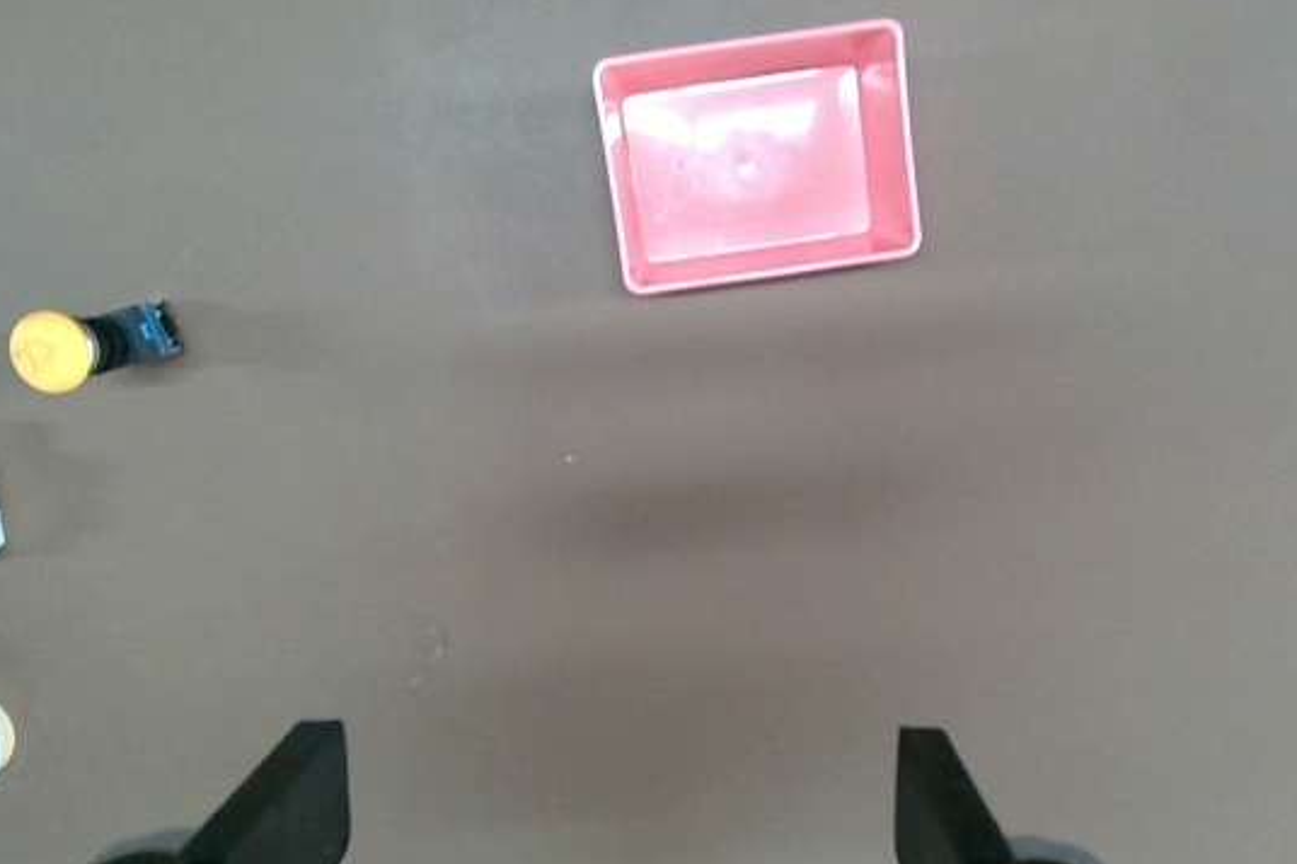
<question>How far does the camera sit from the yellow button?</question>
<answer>Around 440 mm</answer>
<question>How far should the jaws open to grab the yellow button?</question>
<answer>Around 39 mm</answer>
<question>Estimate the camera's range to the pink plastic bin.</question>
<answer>Around 506 mm</answer>
